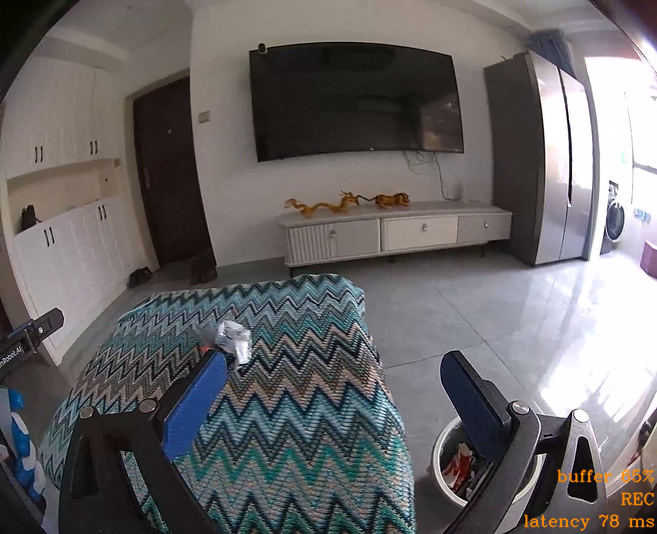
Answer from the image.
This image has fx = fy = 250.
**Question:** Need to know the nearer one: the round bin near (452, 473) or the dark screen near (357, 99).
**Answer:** The round bin.

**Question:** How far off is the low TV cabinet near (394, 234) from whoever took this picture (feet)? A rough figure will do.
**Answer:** Roughly 5 feet.

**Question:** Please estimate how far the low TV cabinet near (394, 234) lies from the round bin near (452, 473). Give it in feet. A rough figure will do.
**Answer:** Roughly 5 feet.

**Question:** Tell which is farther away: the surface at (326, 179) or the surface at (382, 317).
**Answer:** The surface at (326, 179).

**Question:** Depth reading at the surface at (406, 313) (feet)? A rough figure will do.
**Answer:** Roughly 4 feet.

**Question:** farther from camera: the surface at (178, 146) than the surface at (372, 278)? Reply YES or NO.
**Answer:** YES.

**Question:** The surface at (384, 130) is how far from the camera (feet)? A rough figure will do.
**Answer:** Roughly 5 feet.

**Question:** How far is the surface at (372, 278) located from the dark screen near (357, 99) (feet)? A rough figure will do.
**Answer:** Roughly 4 feet.

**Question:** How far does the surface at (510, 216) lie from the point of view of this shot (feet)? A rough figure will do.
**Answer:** Roughly 5 feet.

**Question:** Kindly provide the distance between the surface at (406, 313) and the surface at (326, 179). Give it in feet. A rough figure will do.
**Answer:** Roughly 3 feet.

